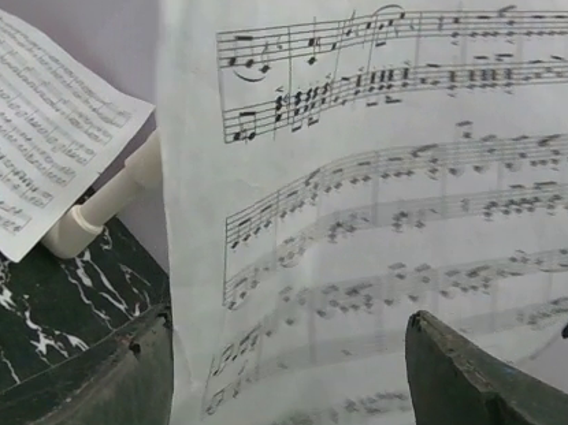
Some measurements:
Operator: The spot at pixel (327, 289) and the spot at pixel (121, 160): which of them is farther from the lens?
Robot: spot at pixel (121, 160)
Operator: How far is the spot at pixel (340, 36) from me, looking through this camera (centimeters)?
Robot: 15.1
Operator: From this vantage point, how far off is the spot at pixel (119, 250) (centimeters)?
Robot: 65.6
Operator: Between the spot at pixel (408, 110) and the spot at pixel (340, 36), how far is it (centimeters)?
Robot: 3.5
Operator: From the camera, how far is the spot at pixel (101, 319) (centimeters)?
Robot: 54.4
Operator: When you look at this picture and think about how far things are from the camera, which would you say is nearer, the spot at pixel (408, 110) or the spot at pixel (441, 350)?
Robot: spot at pixel (441, 350)
